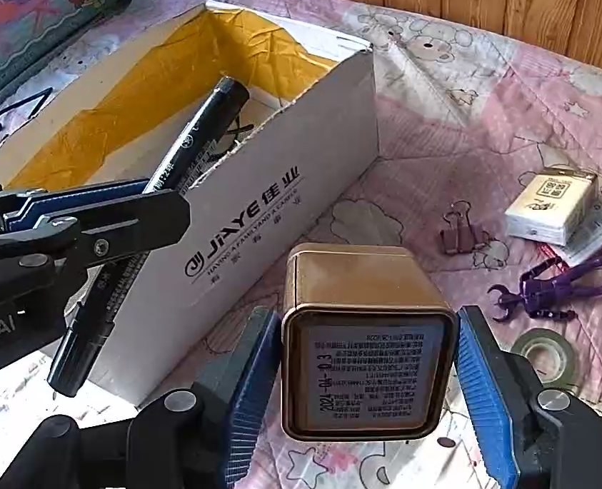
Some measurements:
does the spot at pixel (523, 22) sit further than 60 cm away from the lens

No

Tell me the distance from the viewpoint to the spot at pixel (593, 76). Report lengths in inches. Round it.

16

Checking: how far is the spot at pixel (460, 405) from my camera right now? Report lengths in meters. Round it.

0.25

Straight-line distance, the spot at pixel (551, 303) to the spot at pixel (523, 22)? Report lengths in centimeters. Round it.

38

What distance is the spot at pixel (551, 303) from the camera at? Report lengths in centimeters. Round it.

27

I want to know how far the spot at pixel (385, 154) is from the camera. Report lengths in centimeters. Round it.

39

